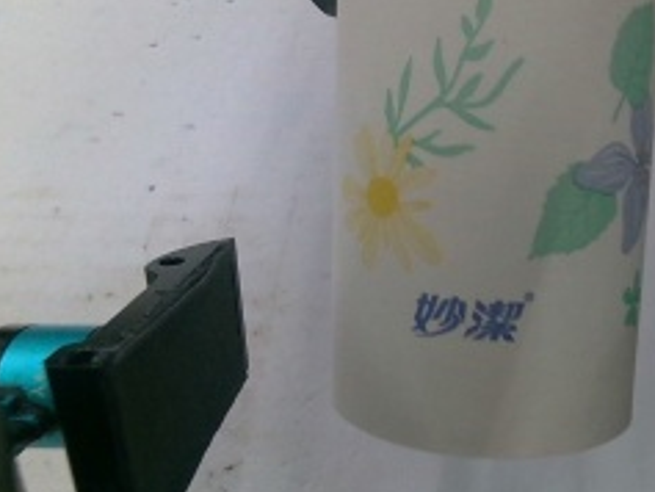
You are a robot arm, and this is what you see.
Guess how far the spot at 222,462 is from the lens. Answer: 7.1 in or so.
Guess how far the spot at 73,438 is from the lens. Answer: 2.8 in or so.
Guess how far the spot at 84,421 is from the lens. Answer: 2.8 in or so.
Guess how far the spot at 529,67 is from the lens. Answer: 3.3 in or so.
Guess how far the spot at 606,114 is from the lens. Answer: 3.3 in or so.
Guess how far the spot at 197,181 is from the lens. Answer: 9.5 in or so.
